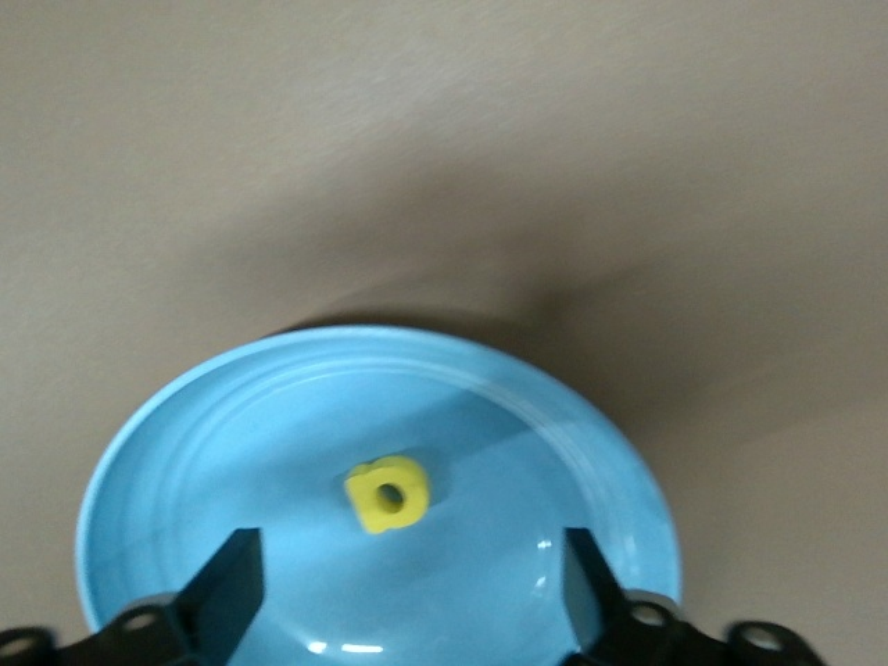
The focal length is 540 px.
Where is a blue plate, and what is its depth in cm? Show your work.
Position in the image: (251, 443)
Endpoints: (86, 496), (661, 496)
Span in the image = 661 - 86 = 575 px
Real span ≈ 17.7 cm
Distance = focal length · real span / span in the image = 540 · 17.7 / 575 = 16.6 cm
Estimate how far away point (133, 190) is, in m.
0.160
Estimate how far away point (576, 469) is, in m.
0.172
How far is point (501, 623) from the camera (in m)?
0.199
